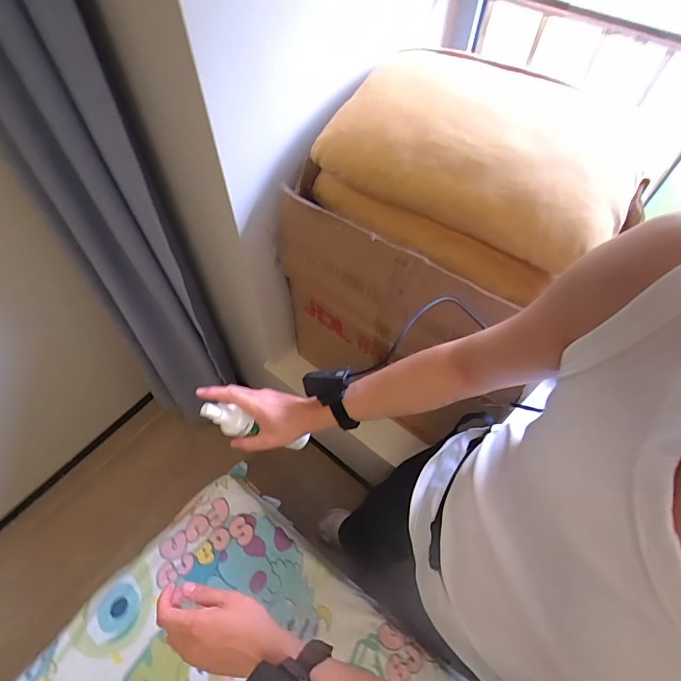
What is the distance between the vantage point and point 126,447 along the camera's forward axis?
1576mm

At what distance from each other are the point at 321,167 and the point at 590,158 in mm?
540

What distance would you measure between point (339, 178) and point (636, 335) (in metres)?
0.672

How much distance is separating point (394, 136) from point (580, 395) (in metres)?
0.584

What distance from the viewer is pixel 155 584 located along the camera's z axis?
37.67 inches

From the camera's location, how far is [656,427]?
23.6cm

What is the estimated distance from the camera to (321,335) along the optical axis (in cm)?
111.2

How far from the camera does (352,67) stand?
44.94 inches

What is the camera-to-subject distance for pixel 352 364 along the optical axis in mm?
1141

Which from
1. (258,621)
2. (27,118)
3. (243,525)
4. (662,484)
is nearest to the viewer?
(662,484)

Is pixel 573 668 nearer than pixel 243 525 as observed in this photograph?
Yes

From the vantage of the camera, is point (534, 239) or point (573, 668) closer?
point (573, 668)

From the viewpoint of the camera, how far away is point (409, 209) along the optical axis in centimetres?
77.7

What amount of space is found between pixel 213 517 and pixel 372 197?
2.787ft

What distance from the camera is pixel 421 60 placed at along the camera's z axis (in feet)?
2.548

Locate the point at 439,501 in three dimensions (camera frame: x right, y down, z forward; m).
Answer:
(0.138, 0.223, 0.578)

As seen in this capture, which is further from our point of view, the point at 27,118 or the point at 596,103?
the point at 596,103

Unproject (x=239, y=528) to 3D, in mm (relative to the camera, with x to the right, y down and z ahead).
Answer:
(-249, 464, 1028)

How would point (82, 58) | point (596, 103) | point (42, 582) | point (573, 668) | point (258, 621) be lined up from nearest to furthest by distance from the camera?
point (573, 668) → point (258, 621) → point (82, 58) → point (596, 103) → point (42, 582)

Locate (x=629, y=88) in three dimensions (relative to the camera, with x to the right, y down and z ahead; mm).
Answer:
(534, -465, 771)

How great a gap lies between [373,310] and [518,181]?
0.375 meters

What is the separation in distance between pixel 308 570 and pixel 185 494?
2.676 ft

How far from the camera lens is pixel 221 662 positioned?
469 mm
